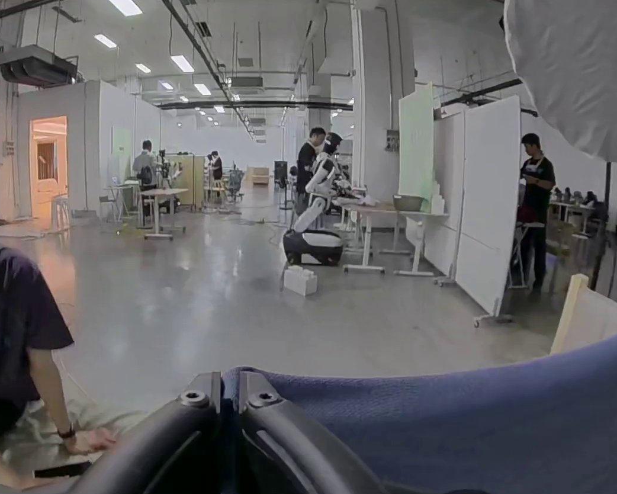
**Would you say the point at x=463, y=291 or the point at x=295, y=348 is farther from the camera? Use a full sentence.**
Depth comparison of the point at x=463, y=291 and the point at x=295, y=348: the farther is the point at x=463, y=291.

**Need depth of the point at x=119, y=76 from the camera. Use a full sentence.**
The point at x=119, y=76 has a depth from the camera of 5.87 meters.

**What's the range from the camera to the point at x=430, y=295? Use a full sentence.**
By my estimate, the point at x=430, y=295 is 3.20 meters from the camera.

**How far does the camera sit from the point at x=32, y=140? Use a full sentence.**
The estimated depth of the point at x=32, y=140 from the camera is 5.00 meters.

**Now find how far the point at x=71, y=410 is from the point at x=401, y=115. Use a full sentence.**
The straight-line distance between the point at x=401, y=115 and the point at x=71, y=410 is 4.59 meters.

